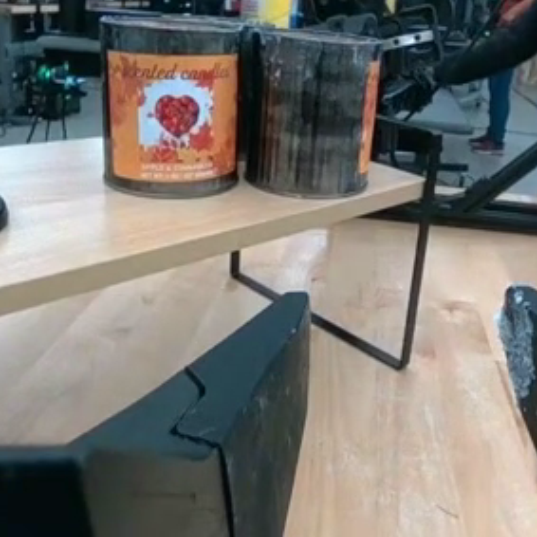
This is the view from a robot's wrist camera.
How wide should I open the fingers to get around the printed label near [171, 90]?
2.5 inches.
